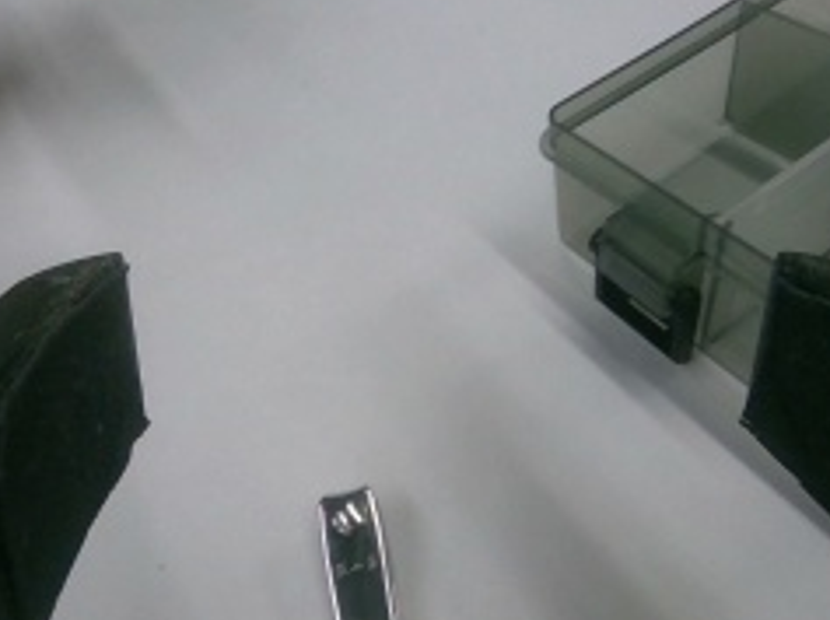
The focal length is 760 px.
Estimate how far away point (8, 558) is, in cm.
6.8
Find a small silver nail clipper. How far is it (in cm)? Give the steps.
Location: (362, 607)
Endpoints: (335, 614), (391, 606)
Apparent size = √((391 − 335)² + (614 − 606)²) = 57 px
True size ≈ 1.1 cm
Depth = focal length × true size ÷ apparent size = 760 × 1.1 ÷ 57 = 14.7 cm
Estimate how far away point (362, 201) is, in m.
0.23
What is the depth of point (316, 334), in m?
0.20
